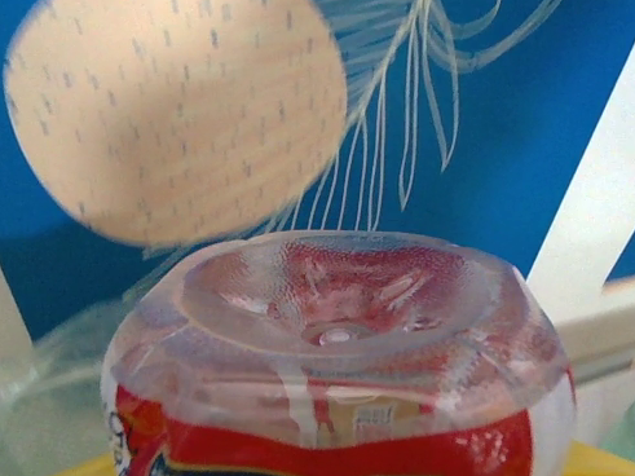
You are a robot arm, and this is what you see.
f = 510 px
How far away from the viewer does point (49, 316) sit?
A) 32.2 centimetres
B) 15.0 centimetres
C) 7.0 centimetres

A) 32.2 centimetres

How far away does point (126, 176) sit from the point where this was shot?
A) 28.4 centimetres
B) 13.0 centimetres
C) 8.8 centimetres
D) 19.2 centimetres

A) 28.4 centimetres

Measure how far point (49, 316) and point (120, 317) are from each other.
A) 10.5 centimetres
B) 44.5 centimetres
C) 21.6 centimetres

A) 10.5 centimetres

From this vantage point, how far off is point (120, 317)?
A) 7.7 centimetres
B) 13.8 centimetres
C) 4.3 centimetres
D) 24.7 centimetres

D) 24.7 centimetres

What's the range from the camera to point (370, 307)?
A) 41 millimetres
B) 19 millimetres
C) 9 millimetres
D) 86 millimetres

D) 86 millimetres

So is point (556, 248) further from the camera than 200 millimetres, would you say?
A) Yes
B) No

A) Yes

